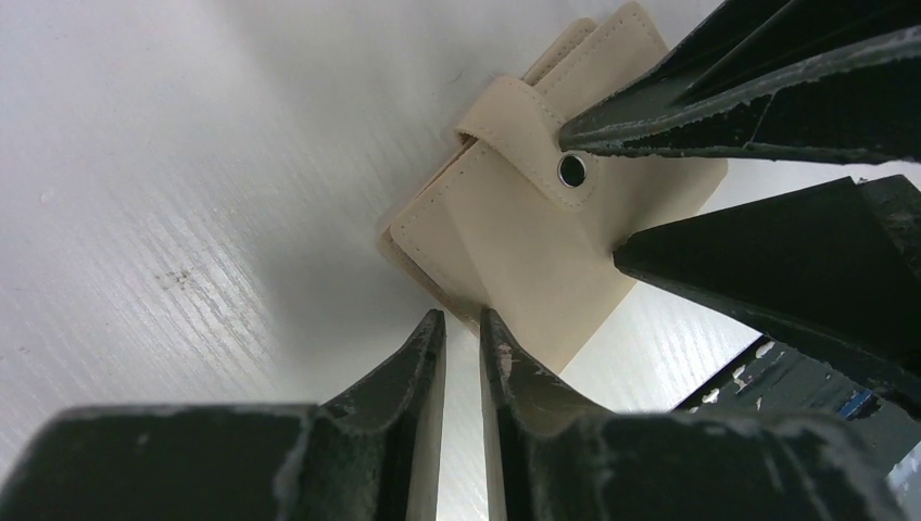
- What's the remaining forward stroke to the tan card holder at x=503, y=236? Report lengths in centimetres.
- 1.7 centimetres
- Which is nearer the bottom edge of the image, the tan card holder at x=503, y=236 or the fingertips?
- the fingertips
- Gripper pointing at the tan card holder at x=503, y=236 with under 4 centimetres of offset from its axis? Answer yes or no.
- yes
